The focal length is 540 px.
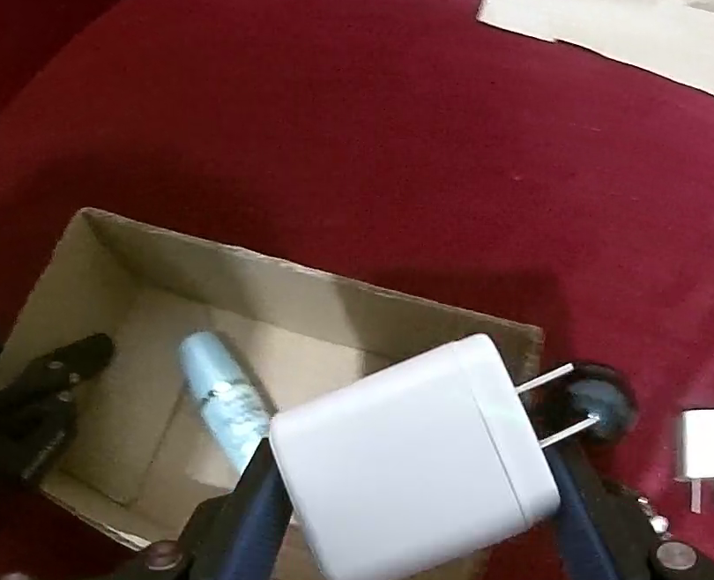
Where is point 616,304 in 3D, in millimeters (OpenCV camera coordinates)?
(127, 7, 244)

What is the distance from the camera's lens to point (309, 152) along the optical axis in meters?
0.311

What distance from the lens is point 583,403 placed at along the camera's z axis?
0.628 ft

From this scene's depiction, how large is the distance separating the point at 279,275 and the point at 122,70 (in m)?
0.296

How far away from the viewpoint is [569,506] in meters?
0.088

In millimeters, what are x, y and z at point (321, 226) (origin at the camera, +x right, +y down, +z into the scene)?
(-19, -33, 287)

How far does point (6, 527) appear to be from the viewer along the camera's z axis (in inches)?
9.29

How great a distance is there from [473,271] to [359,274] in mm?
57

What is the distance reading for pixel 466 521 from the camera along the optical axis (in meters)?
0.093

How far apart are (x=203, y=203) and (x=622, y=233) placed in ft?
0.772

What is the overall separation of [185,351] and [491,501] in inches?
7.10

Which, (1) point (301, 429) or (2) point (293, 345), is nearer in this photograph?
(1) point (301, 429)

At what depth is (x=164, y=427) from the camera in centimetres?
24.7

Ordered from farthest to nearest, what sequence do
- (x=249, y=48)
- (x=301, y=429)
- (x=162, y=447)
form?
(x=249, y=48) → (x=162, y=447) → (x=301, y=429)

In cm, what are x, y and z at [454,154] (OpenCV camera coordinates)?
(5.4, -7.7, 29.6)

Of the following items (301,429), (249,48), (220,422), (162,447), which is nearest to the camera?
(301,429)

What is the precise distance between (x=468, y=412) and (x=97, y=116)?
37.6cm

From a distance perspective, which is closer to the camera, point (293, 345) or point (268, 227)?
point (293, 345)

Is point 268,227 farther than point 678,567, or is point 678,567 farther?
point 268,227

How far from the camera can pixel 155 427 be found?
0.248 m

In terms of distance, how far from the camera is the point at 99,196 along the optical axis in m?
0.323

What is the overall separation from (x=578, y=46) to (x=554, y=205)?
0.143 meters

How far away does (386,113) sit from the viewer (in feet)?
1.039
